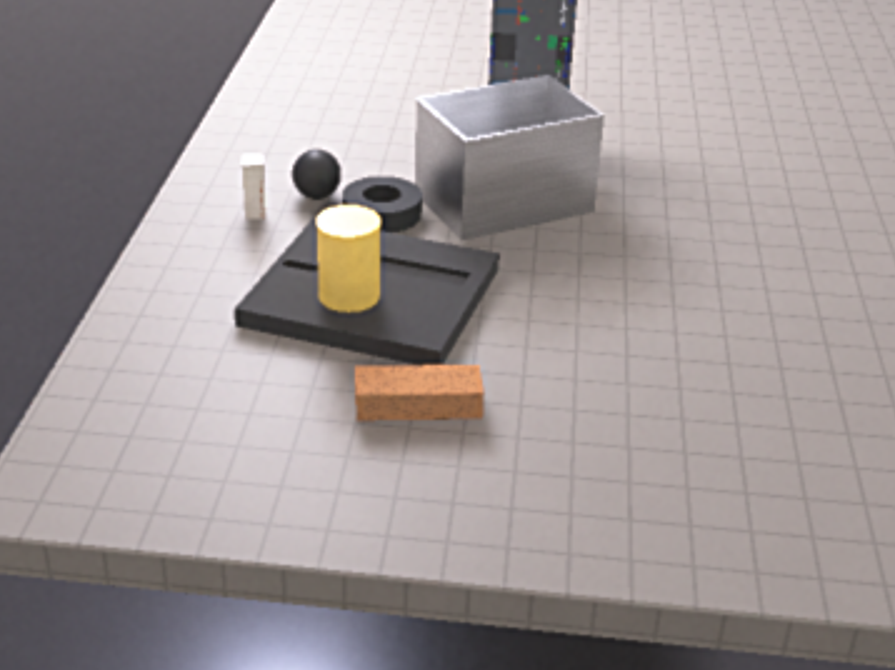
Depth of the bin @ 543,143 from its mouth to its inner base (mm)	84
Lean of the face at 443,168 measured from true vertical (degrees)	0
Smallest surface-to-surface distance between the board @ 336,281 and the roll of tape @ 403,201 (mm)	20
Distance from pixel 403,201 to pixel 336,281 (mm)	168
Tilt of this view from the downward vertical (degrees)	57
